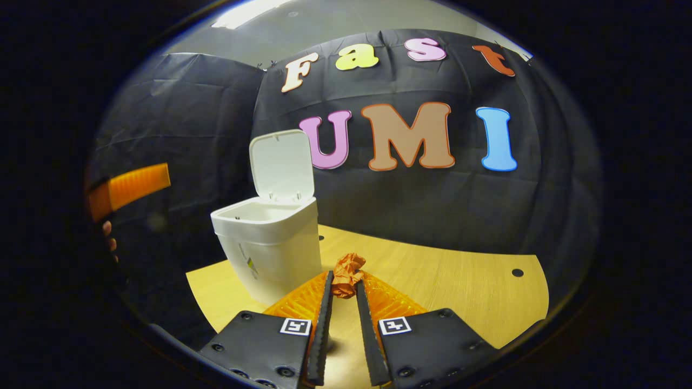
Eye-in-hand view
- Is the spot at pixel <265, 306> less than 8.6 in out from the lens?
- No
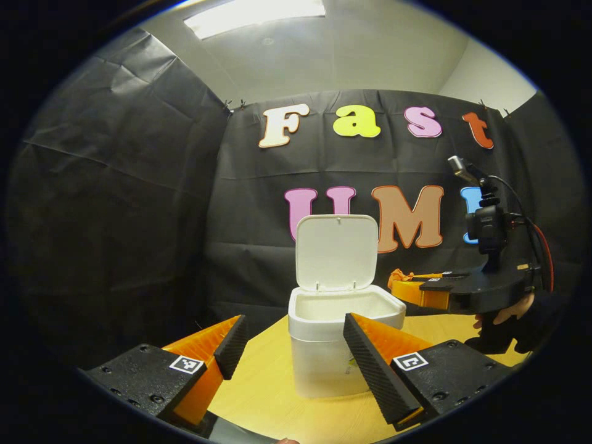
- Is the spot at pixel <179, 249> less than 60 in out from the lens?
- Yes
